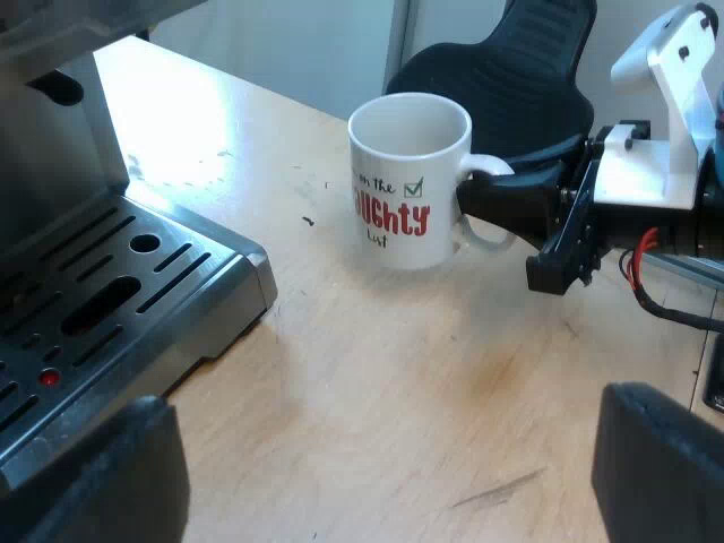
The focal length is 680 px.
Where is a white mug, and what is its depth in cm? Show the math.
Position in the image: (407, 182)
Edges: (362, 104), (454, 226)
Apparent span = sqrt((454 - 362)^2 + (226 - 104)^2) = 153 px
True span ≈ 10.2 cm
Depth = focal length * true span / apparent span = 680 * 10.2 / 153 = 45.3 cm
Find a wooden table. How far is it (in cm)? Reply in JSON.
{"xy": [373, 362], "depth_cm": 47.6}
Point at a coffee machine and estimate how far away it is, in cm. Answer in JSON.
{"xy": [51, 158], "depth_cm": 42.4}
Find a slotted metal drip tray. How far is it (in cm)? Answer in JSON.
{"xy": [103, 306], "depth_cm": 41.2}
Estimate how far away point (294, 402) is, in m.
0.443
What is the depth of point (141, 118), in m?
0.658
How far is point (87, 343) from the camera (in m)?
0.384
